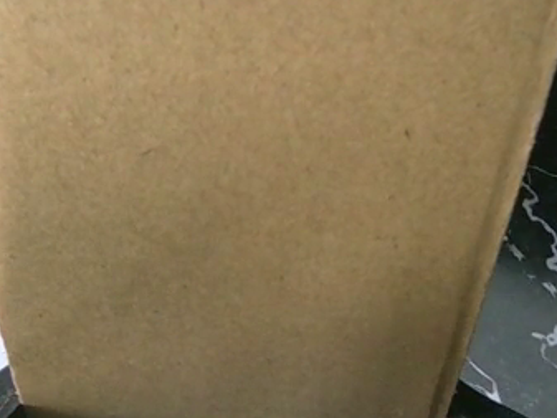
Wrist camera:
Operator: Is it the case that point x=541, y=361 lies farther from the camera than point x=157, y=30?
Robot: yes
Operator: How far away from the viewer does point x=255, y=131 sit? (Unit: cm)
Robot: 7.1
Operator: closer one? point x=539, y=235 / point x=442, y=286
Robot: point x=442, y=286
